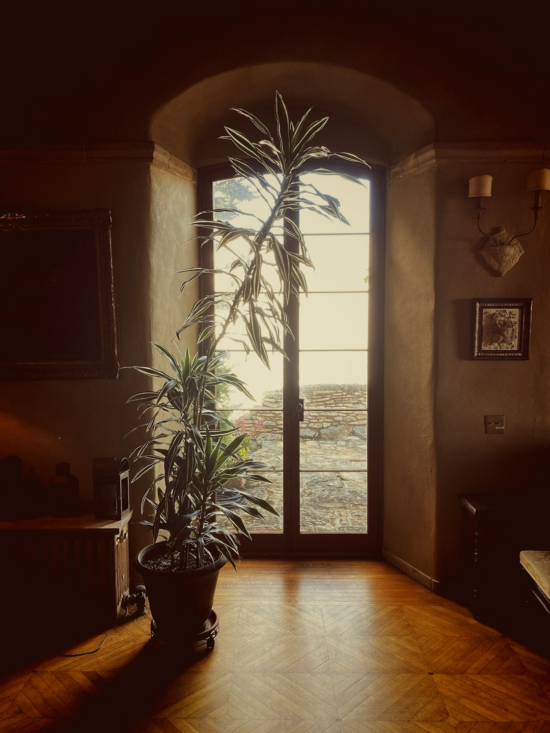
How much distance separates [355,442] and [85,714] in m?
2.26

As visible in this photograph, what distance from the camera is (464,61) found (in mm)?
2787

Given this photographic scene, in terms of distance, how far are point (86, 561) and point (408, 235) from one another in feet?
9.39

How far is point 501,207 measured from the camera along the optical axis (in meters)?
2.89

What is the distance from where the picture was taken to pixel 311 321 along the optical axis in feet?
11.2

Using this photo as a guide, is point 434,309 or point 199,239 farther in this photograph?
point 199,239

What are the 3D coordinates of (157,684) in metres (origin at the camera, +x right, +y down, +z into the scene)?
(-0.56, 1.52, 2.18)

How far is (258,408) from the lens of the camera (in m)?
3.46

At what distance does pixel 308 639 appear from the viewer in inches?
97.7

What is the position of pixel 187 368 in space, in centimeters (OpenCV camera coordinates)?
(-46, 1, 242)

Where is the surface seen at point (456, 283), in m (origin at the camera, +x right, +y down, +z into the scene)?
(1.16, -0.53, 2.92)

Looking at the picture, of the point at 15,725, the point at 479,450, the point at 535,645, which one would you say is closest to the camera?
the point at 15,725

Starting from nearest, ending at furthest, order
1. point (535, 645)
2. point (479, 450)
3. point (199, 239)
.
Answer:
1. point (535, 645)
2. point (479, 450)
3. point (199, 239)

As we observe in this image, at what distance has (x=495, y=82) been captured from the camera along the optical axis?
9.20 feet

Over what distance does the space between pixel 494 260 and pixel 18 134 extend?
10.0ft

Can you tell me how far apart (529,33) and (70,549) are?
409 centimetres

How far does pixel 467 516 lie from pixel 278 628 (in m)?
1.33

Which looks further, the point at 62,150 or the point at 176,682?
the point at 62,150

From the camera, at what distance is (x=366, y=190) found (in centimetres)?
337

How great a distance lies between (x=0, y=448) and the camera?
292 centimetres

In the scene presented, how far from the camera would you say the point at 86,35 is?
109 inches

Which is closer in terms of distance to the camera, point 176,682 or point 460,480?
point 176,682

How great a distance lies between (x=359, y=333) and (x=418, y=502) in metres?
1.26
